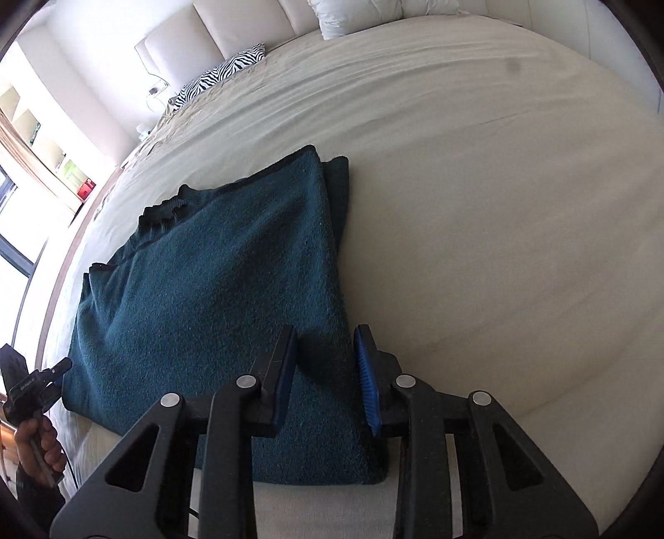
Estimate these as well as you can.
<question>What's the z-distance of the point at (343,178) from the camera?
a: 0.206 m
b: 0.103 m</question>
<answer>a</answer>
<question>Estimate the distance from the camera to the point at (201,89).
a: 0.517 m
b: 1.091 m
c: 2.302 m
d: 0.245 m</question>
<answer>b</answer>
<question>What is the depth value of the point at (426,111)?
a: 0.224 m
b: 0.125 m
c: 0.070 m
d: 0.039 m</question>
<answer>a</answer>
